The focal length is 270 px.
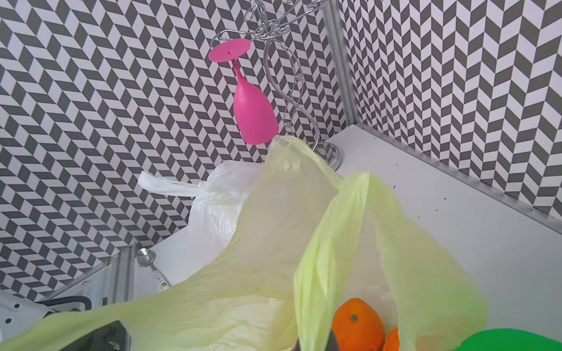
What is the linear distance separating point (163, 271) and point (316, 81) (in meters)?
0.606

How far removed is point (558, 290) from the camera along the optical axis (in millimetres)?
335

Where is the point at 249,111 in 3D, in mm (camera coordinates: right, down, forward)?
(-63, -122, 571)

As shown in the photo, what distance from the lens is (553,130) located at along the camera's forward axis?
0.348 metres

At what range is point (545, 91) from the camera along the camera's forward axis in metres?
0.336

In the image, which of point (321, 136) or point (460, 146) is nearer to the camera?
point (460, 146)

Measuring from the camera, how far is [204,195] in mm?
442

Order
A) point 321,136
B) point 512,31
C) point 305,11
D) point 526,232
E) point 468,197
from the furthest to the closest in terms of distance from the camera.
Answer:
point 321,136, point 305,11, point 468,197, point 526,232, point 512,31

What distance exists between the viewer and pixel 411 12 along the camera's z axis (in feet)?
1.593

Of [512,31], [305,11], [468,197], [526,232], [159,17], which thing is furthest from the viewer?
[305,11]

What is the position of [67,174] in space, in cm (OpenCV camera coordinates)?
(-48.1, 0.0, 64.1)

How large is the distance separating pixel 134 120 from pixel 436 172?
2.224 feet

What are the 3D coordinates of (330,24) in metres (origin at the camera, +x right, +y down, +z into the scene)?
(0.134, -0.370, 0.727)

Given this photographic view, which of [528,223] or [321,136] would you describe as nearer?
[528,223]

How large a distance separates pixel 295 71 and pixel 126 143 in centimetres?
45.7

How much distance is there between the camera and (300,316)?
8.8 cm

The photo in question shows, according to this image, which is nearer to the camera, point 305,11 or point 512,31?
point 512,31

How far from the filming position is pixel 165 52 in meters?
0.609

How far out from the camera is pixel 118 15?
55.6cm

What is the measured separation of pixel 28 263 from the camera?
0.686m

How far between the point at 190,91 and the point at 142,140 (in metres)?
0.159

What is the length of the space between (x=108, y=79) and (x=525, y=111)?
74.5cm

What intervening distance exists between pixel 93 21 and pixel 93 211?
40.3 cm
